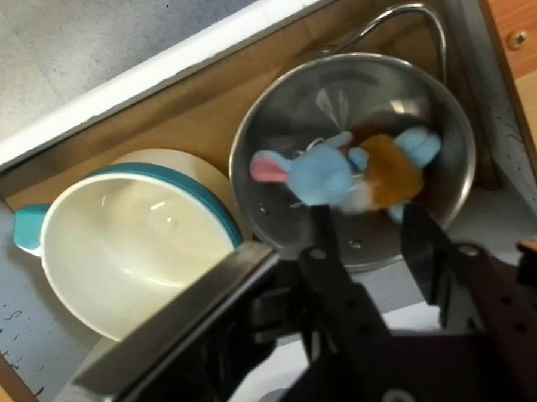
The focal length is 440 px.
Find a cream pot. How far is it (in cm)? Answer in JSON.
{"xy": [135, 235], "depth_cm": 32.4}
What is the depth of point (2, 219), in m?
0.31
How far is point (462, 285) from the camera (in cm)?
10.5
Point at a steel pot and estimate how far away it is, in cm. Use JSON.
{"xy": [293, 113], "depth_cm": 25.9}
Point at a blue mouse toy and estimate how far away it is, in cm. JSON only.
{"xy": [319, 178], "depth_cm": 26.5}
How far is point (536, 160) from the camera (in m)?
0.19
